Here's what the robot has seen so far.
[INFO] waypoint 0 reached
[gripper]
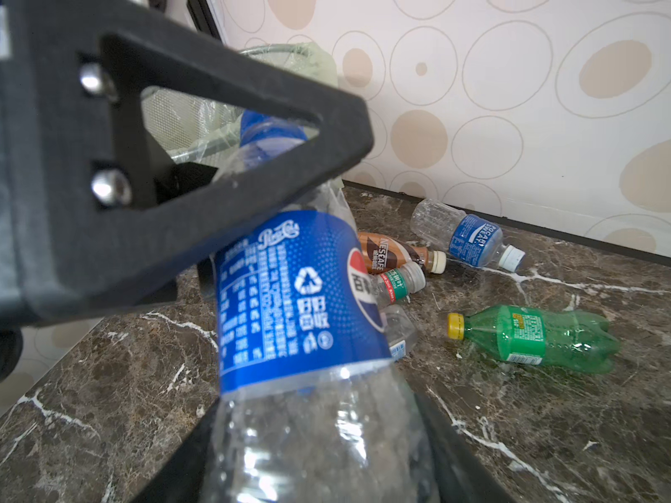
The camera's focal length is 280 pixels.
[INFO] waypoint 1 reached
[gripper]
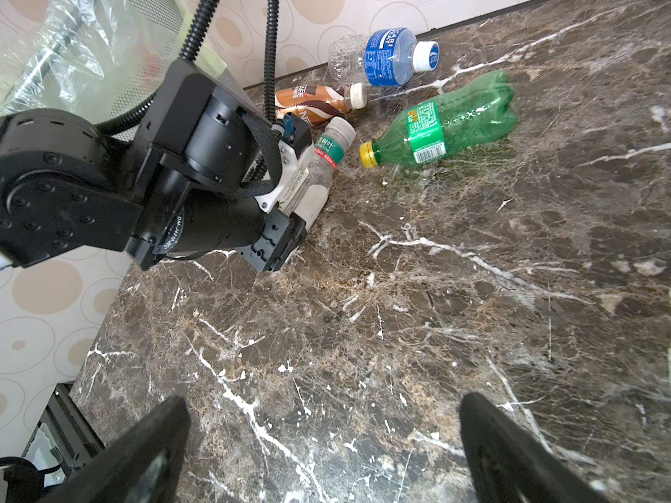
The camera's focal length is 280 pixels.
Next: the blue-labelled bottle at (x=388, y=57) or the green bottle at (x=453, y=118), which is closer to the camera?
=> It looks like the green bottle is nearer.
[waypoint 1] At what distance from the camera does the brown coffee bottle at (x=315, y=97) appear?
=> Estimated at 432 mm.
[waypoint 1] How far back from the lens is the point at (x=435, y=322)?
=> Somewhere near 278 mm.
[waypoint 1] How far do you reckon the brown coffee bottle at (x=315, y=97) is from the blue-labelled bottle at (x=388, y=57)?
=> 120 mm
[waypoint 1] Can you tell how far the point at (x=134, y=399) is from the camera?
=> Estimated at 448 mm.
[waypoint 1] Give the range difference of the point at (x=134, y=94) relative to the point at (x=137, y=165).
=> The point at (x=134, y=94) sits 128 mm further back.
